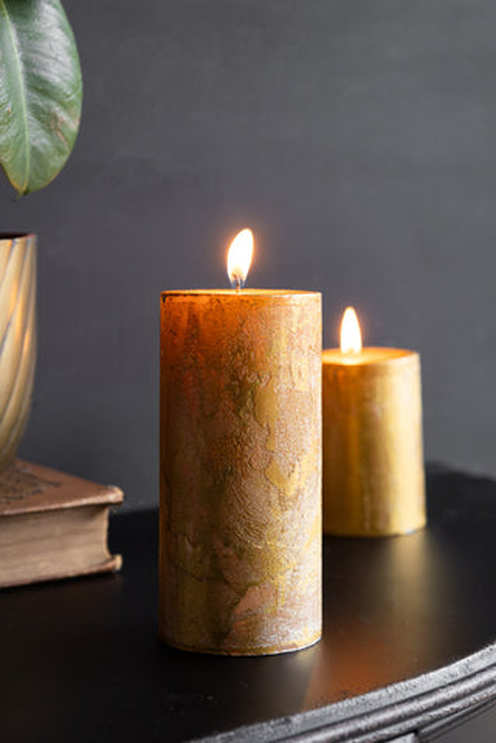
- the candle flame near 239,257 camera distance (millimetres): 622
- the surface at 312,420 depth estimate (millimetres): 604
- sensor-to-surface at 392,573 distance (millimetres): 717
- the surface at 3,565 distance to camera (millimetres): 685
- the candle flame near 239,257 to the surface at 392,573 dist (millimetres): 192
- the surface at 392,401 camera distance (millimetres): 788
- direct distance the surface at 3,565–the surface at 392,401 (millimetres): 232
